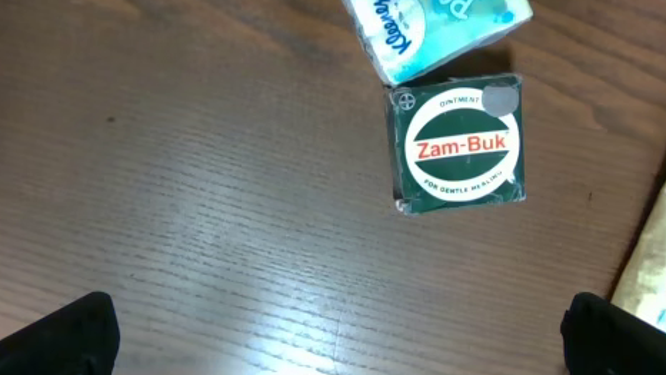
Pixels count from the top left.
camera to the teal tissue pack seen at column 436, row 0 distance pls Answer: 202 mm
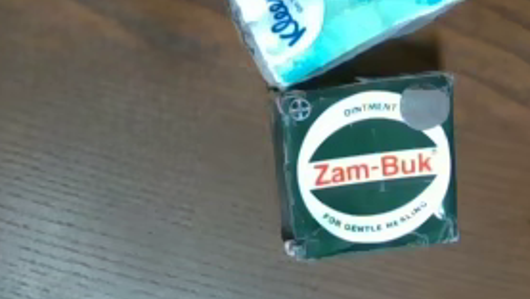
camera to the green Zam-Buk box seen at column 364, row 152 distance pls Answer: 223 mm
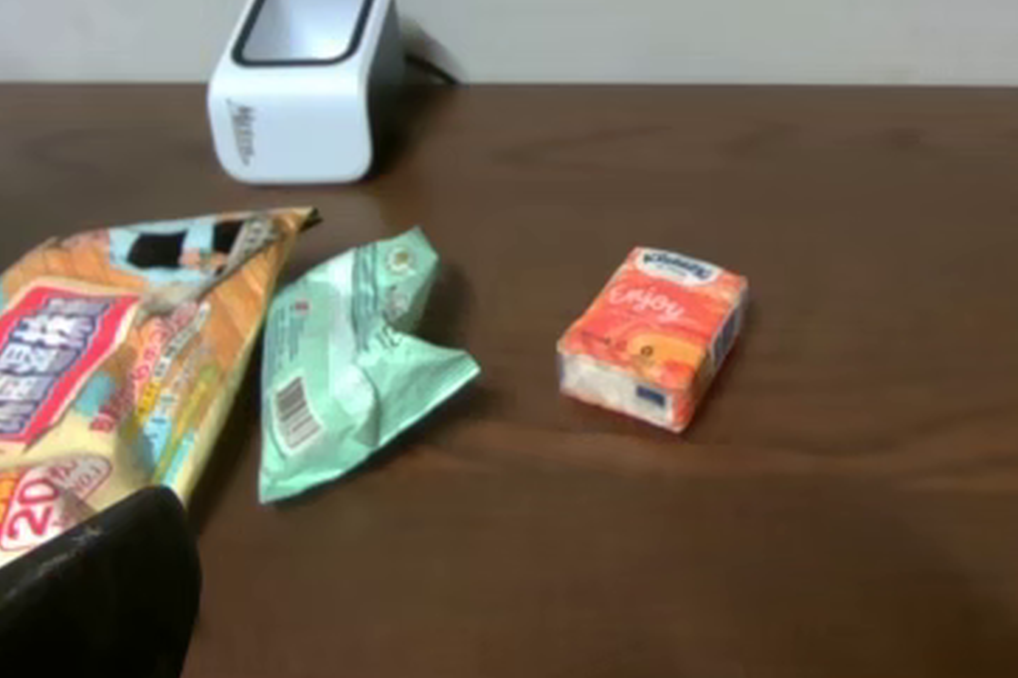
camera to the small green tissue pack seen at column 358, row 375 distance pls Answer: 310 mm
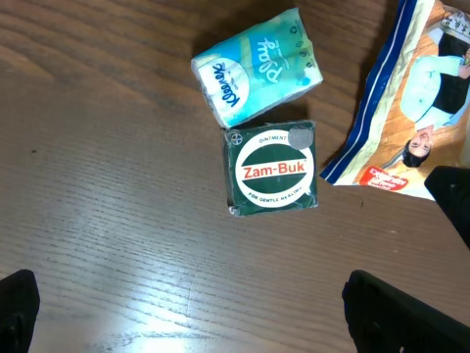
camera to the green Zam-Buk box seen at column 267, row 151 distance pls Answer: 222 mm
